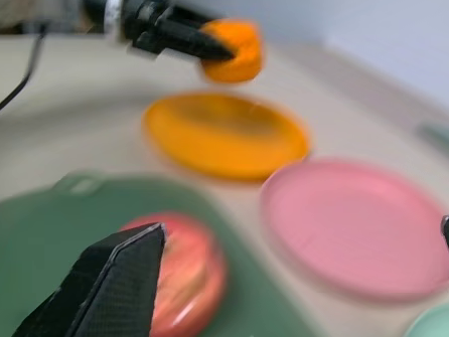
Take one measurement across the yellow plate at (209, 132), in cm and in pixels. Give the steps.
Actual size ≈ 19.6 cm
Edges: (143, 121), (308, 150)
Size in the image = √((308 - 143)² + (150 - 121)²) = 168 px
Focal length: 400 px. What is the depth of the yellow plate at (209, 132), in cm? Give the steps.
Depth = focal length · actual size / size in the image = 400 · 19.6 / 168 = 46.7 cm
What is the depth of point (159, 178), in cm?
38.8
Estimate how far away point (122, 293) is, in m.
0.073
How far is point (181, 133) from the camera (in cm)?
46.4
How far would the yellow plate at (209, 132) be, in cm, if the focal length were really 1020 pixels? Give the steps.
Depth = focal length · actual size / size in the image = 1020 · 19.6 / 168 = 119.0 cm
